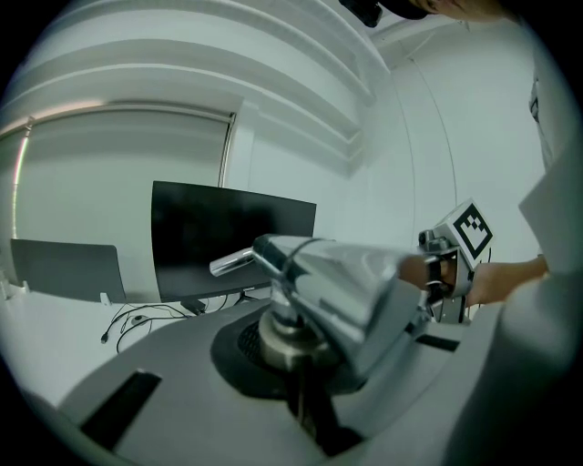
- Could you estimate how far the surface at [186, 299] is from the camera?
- 34.0 centimeters
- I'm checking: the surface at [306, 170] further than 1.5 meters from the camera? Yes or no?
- No
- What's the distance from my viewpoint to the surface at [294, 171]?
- 79.8 centimeters
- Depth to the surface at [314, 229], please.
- 94.9 centimeters
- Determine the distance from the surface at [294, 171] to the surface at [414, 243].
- 95.8 centimeters
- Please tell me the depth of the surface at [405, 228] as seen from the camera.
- 83.1 centimeters
